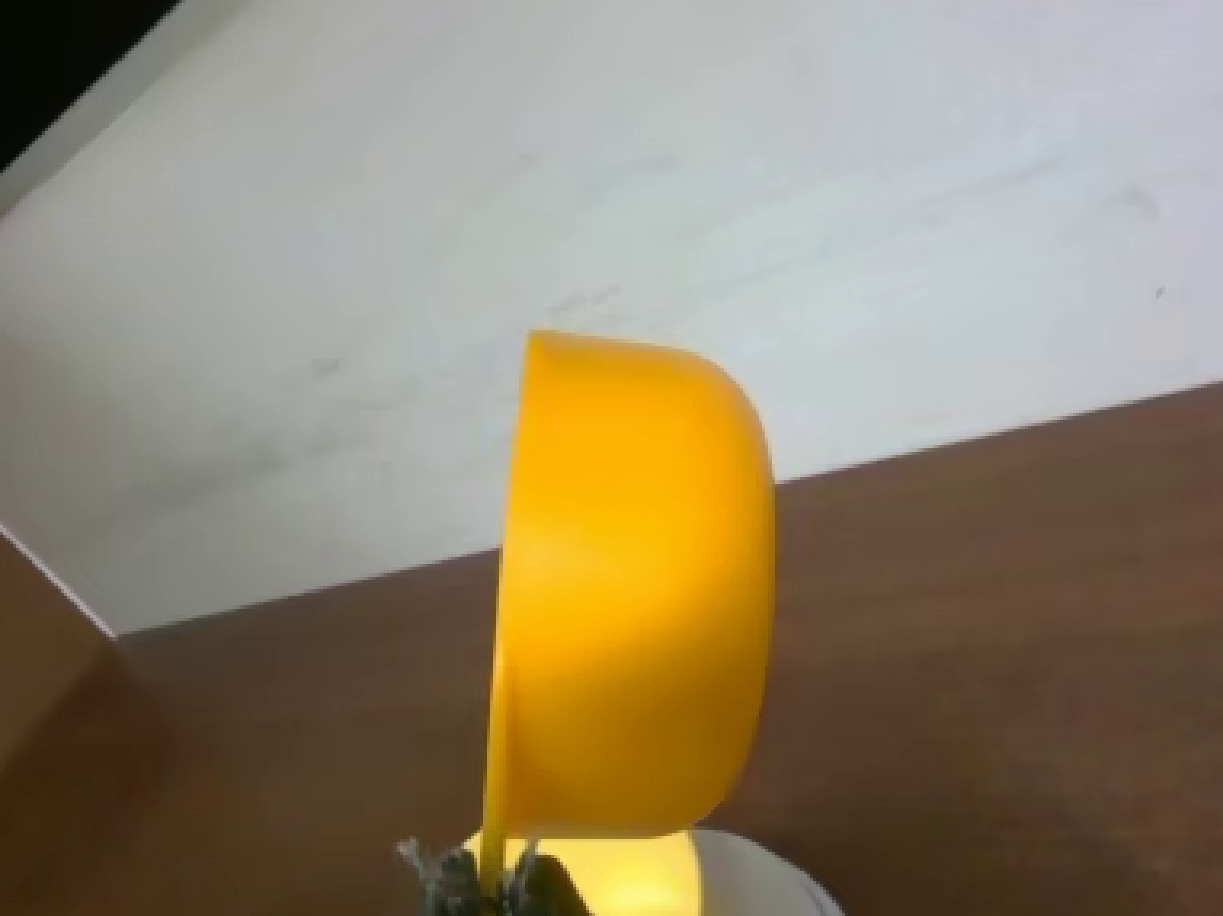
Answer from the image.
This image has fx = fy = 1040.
A grasp on the smooth rounded yellow scoop requires a jaw opening of about 2.8 centimetres.
A ruler laid along the smooth rounded yellow scoop would read about 5.3 centimetres.
The camera sees the smooth rounded yellow scoop at a depth of 10.3 centimetres.
